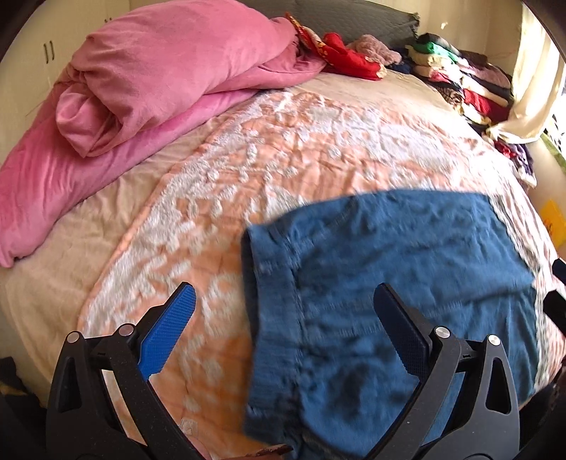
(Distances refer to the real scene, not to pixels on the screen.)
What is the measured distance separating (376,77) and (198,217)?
3.245 feet

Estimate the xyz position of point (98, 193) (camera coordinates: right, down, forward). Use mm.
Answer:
(-334, -60, 288)

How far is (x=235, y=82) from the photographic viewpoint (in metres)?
0.41

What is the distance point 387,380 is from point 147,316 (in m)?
0.18

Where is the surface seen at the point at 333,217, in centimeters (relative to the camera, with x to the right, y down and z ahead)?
(5.4, -0.9, 23.1)

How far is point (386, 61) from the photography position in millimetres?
1050

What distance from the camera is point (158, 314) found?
3.00 inches

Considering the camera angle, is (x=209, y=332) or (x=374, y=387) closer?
(x=374, y=387)

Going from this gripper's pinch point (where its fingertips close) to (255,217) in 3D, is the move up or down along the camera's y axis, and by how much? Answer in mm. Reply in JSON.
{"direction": "up", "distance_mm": 45}

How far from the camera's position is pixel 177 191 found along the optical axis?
277 millimetres

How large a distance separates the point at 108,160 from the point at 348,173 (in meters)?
0.39

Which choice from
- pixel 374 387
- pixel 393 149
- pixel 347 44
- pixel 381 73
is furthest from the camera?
pixel 347 44

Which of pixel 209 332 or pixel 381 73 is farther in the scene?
pixel 381 73

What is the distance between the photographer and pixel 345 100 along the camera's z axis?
0.54 meters

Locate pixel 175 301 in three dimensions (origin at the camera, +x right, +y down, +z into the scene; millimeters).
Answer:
(-49, 35, 88)

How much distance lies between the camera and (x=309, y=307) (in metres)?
0.17

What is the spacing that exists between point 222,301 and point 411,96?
1005mm

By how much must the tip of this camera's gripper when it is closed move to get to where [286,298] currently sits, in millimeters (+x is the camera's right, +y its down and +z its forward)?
(3, 26, 48)

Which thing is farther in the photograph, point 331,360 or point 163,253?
point 163,253

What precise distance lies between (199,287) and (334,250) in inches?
5.41

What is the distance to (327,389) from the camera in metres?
0.13

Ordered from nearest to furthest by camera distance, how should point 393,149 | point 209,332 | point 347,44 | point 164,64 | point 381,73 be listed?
point 209,332, point 164,64, point 393,149, point 381,73, point 347,44

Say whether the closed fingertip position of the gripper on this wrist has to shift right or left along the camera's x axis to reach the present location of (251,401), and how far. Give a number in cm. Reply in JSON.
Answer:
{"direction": "left", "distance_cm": 2.2}

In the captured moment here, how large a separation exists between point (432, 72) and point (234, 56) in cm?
155.7

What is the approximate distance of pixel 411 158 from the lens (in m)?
0.34

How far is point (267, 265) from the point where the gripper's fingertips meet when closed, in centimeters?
6.7

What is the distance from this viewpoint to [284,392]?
125 mm
